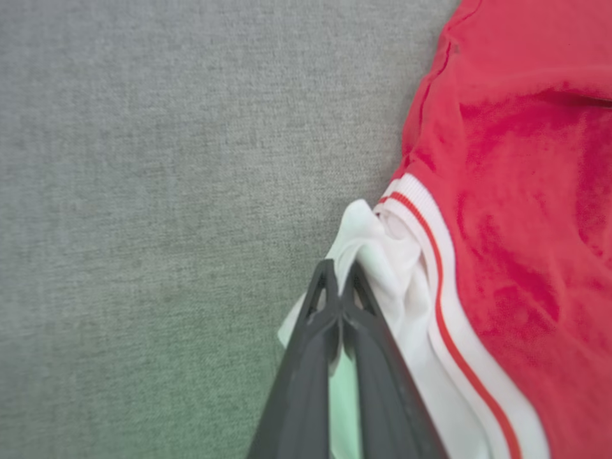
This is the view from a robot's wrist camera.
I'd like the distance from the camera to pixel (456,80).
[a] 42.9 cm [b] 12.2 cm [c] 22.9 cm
b
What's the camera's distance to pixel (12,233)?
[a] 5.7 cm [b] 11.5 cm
b
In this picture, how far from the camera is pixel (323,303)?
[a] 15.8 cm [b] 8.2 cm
b
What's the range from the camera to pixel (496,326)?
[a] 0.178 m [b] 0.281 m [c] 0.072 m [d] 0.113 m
d
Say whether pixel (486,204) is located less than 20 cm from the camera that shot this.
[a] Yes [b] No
a
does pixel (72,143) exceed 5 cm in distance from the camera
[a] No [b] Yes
b
